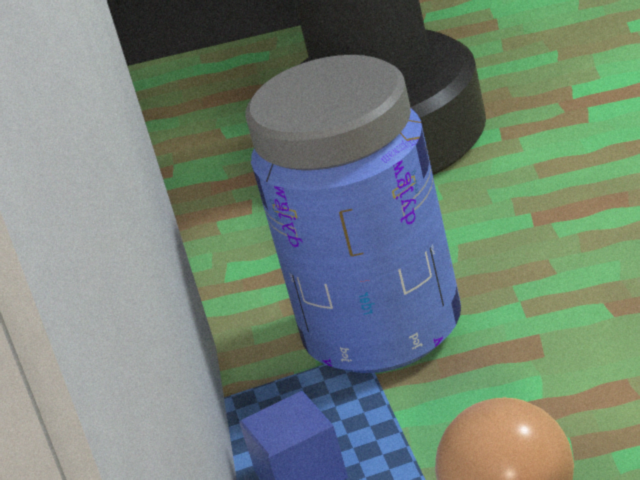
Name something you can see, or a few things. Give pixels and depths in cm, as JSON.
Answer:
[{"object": "jar", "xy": [353, 213], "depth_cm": 59.7}]

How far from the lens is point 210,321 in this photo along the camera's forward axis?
2.281 ft

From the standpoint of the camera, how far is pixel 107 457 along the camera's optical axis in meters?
0.330

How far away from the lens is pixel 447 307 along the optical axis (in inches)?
25.06

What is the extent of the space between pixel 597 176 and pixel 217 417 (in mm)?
210

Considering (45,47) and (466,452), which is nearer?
(45,47)

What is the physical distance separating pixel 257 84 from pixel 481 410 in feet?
1.141

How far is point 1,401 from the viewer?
0.988ft

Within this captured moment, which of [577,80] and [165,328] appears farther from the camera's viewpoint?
[577,80]

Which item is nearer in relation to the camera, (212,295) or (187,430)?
(187,430)

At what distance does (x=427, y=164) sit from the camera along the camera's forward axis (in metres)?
0.615

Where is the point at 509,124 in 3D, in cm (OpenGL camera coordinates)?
(8.2, 5.0, -77.1)

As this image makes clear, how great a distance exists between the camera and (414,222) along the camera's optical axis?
610 millimetres

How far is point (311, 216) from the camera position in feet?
1.969

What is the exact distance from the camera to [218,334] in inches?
27.03

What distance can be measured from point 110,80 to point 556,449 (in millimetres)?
175

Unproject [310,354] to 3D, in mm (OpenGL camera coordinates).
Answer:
(-3, -42, -648)

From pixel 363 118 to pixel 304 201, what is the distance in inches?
1.39
